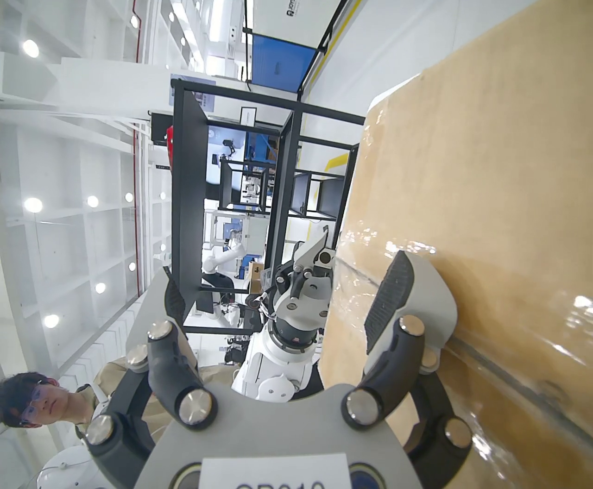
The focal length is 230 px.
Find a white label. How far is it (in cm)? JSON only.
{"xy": [307, 471], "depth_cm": 5.3}
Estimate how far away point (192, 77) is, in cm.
308.9
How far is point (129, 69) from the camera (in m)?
3.007
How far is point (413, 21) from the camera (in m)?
1.147
